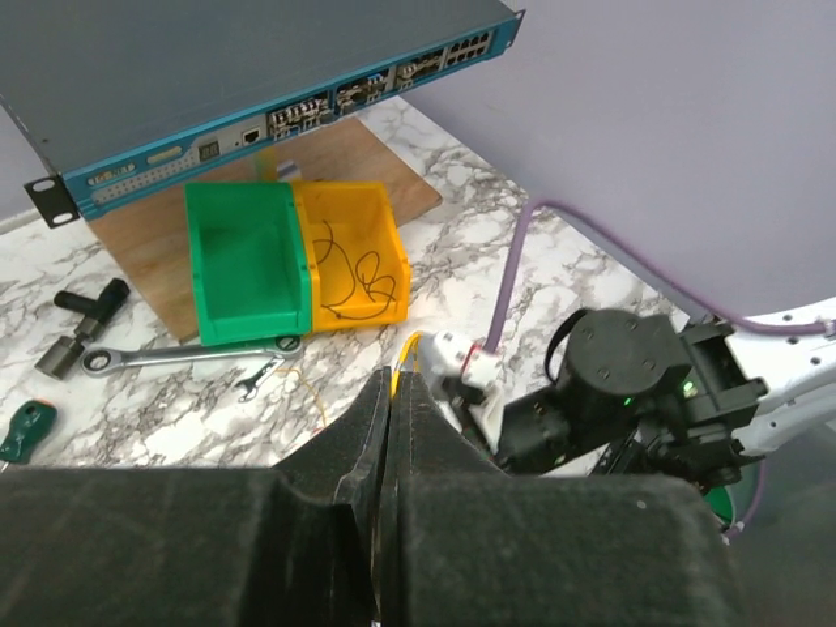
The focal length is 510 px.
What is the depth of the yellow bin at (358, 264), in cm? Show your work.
Actual size ≈ 18.4 cm
Edges: (344, 183), (365, 324)
Size in pixels = √((365 − 344)² + (324 − 183)²) = 143 px
Depth = focal length × actual size / size in pixels = 510 × 18.4 / 143 = 65.6 cm
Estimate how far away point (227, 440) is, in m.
0.539
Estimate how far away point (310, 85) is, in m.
0.403
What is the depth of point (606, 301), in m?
0.781
